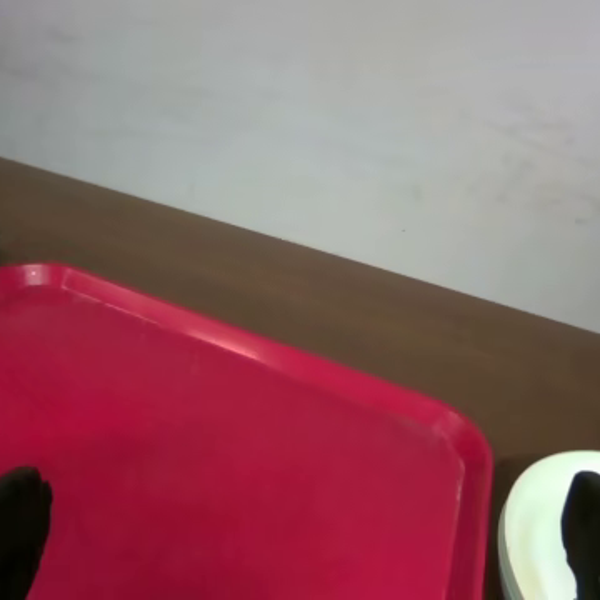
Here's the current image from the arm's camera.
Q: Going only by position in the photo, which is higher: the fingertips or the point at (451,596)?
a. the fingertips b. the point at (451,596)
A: a
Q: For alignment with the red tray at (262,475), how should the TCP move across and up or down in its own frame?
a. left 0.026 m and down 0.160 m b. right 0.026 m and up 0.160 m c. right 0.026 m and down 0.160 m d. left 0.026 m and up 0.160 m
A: a
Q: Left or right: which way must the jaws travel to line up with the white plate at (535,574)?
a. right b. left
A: a
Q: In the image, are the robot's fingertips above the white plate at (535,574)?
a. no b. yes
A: b
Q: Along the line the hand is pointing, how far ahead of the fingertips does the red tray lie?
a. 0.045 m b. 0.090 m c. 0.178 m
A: c
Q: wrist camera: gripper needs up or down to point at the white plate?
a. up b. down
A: b
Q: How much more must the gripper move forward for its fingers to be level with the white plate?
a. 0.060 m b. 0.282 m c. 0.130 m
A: c
